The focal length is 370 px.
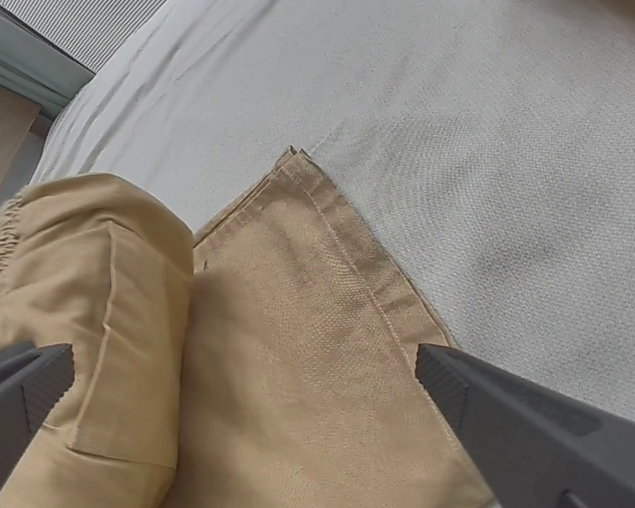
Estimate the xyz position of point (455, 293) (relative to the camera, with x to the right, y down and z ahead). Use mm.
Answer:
(69, 21, 188)

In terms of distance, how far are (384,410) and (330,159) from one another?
0.169 metres

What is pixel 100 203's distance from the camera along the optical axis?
7.32 inches

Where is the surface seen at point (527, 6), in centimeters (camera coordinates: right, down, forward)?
(15.0, -15.3, 20.2)

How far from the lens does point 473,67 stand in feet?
0.721

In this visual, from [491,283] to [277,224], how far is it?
0.153 m

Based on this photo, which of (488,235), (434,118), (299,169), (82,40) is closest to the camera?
(488,235)

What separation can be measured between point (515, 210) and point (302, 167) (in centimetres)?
14.8

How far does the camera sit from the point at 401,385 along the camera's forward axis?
7.47 inches

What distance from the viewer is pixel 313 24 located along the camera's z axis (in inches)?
13.67

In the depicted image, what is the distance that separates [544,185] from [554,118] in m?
0.039

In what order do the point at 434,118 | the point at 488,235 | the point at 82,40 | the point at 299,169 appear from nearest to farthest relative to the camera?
the point at 488,235, the point at 434,118, the point at 299,169, the point at 82,40

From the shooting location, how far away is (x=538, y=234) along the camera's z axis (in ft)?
0.559

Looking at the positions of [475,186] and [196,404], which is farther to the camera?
[196,404]

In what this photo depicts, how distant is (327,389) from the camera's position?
0.212m

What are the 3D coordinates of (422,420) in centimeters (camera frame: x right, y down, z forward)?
(5.1, 8.0, 17.8)

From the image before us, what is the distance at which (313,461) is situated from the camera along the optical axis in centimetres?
19.9

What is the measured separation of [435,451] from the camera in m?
0.169

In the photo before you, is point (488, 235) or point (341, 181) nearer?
point (488, 235)

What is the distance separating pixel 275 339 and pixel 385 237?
0.308ft

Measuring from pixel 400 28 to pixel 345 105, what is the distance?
3.26 inches

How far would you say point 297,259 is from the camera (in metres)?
0.255

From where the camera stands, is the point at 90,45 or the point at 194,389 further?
the point at 90,45
